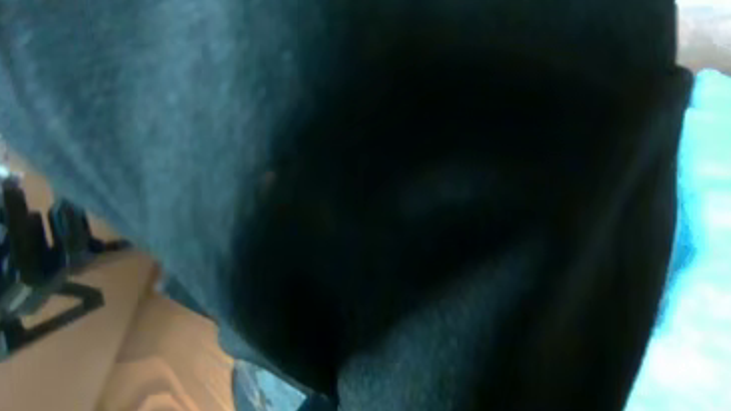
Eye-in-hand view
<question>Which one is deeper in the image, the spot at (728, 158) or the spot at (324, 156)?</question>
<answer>the spot at (728, 158)</answer>
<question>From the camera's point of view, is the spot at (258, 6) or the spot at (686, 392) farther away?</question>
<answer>the spot at (686, 392)</answer>
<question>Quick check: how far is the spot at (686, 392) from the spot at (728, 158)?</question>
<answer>0.114 m</answer>
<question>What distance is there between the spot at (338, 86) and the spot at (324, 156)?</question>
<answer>0.008 m</answer>
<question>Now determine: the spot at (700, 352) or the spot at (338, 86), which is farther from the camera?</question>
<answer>the spot at (700, 352)</answer>
